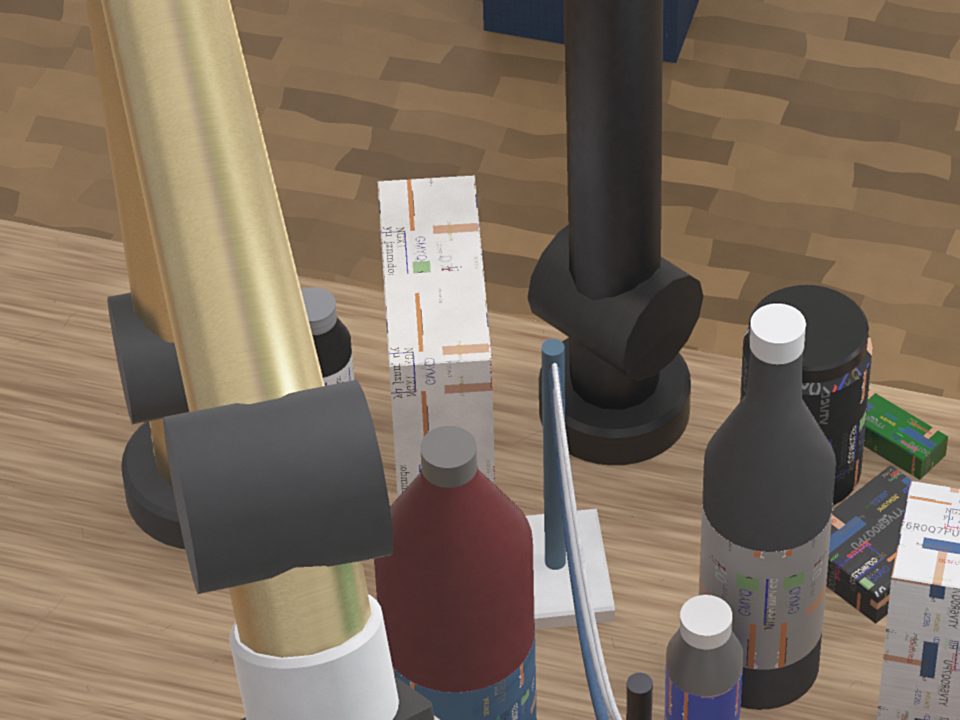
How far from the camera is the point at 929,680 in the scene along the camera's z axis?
6.192ft

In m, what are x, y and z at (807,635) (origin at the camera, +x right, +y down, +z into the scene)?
(0.196, 0.165, 1.987)

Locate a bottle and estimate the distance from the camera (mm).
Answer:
(704, 664), 1931 mm

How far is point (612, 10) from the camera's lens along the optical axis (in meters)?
1.898

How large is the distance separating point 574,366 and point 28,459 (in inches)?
14.35

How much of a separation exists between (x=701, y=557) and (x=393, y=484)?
0.876 ft

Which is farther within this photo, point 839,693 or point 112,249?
point 112,249

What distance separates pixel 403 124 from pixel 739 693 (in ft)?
5.849

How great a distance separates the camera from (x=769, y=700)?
79.44 inches

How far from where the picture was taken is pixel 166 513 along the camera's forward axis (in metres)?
2.100

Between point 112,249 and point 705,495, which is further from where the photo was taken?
point 112,249

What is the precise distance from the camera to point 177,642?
2071 mm

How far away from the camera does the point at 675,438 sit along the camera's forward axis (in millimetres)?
2167

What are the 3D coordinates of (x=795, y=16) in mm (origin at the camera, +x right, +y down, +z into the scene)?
(359, -391, 3779)

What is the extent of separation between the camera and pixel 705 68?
12.214 ft

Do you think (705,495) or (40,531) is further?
(40,531)

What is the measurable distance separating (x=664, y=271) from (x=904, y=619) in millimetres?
325

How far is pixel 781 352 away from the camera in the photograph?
1826 mm
